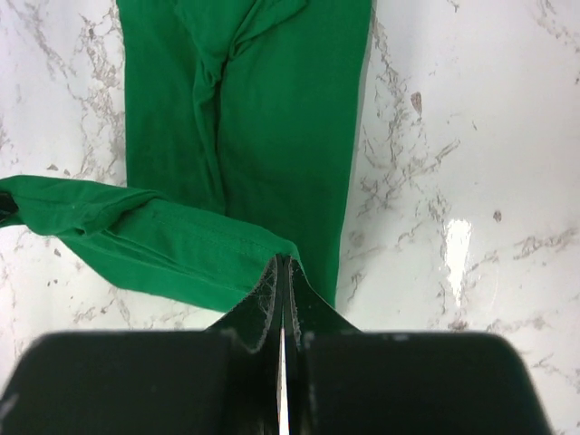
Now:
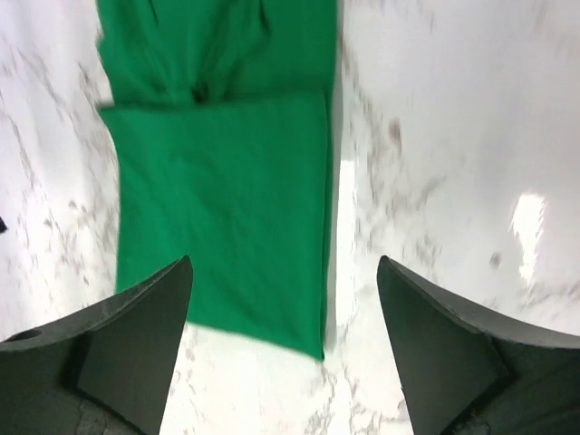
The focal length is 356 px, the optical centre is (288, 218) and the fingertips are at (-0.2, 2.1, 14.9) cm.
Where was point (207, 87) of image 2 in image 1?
[239, 46]
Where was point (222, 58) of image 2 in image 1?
[259, 20]
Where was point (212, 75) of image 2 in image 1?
[247, 36]
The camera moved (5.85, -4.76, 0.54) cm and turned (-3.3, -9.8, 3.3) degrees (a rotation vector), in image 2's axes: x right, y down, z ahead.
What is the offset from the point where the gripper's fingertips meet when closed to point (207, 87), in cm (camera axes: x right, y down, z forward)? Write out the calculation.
Same point in image 1: (239, 46)
Lens distortion: small
With the camera's turn undone = (239, 46) rotated by (3.3, 9.8, -3.3) degrees = (289, 24)
Parallax in x = 289 - 207 = 82 px
Pixels from centre = 289 - 288 = 1 px
Depth = (focal length × move right - pixels from centre × move ahead) / parallax = (356 × 5.85 - 1 × 0.54) / 82 = (2082.6 - 0.54) / 82 = 2082.06 / 82 = 25.4 cm
Right of the camera = (x - centre x) × depth / focal length = (207 - 288) × 25.4 / 356 = -5.8 cm
Down from the camera = (y - centre y) × depth / focal length = (87 - 218) × 25.4 / 356 = -9.3 cm
Offset = (right, down, depth) - fingertips = (-5.8, -9.3, 25.4) - (-0.2, 2.1, 14.9) = (-5.6, -11.4, 10.5) cm
If I closed now, would that point be between the fingertips? no
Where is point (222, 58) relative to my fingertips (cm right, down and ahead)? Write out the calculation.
Same point in image 1: (259, 20)
Lens distortion: small
With the camera's turn undone = (259, 20) rotated by (3.3, 9.8, -3.3) degrees = (308, -7)
Parallax in x = 308 - 222 = 86 px
Pixels from centre = 308 - 288 = 20 px
Depth = (focal length × move right - pixels from centre × move ahead) / parallax = (356 × 5.85 - 20 × 0.54) / 86 = (2082.6 - 10.8) / 86 = 2071.8 / 86 = 24.1 cm
Right of the camera = (x - centre x) × depth / focal length = (222 - 288) × 24.1 / 356 = -4.5 cm
Down from the camera = (y - centre y) × depth / focal length = (58 - 218) × 24.1 / 356 = -10.8 cm
Offset = (right, down, depth) - fingertips = (-4.5, -10.8, 24.1) - (-0.2, 2.1, 14.9) = (-4.3, -12.9, 9.2) cm
If I closed now, would that point be between the fingertips? no
